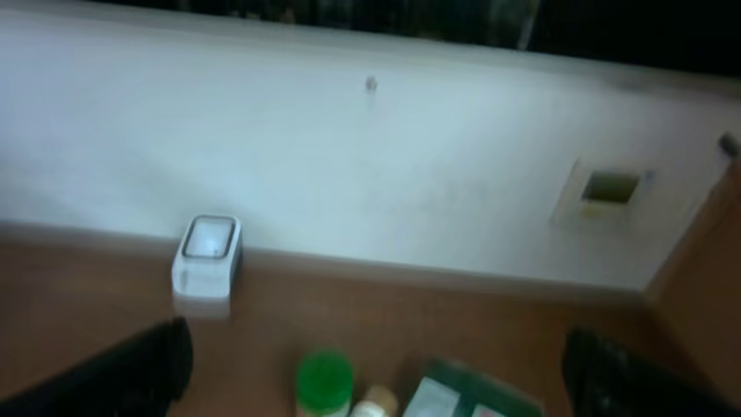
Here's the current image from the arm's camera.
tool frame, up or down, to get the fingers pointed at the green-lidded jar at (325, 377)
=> down
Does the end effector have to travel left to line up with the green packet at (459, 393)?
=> no
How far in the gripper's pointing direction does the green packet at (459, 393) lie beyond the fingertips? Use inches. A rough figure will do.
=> 10 in
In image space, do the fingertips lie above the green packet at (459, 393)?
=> yes
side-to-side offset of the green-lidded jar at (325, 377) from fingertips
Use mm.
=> 49 mm to the left
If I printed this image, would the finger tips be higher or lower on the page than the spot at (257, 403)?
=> higher
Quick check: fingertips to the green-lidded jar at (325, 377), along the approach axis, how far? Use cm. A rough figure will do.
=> 24 cm
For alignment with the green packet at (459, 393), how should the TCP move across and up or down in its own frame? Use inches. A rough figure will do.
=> 4 in to the right / 13 in down
